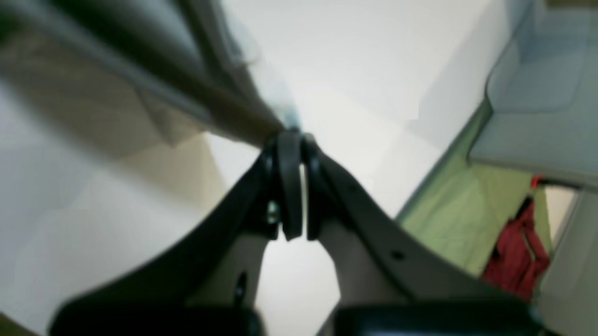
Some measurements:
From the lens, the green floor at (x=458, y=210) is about 0.46 metres away.
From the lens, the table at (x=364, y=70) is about 0.28 metres away.
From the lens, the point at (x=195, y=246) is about 0.06 metres away.
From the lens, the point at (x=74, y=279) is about 0.19 metres away.
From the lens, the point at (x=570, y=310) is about 0.91 metres away.
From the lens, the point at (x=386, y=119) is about 0.32 metres away.
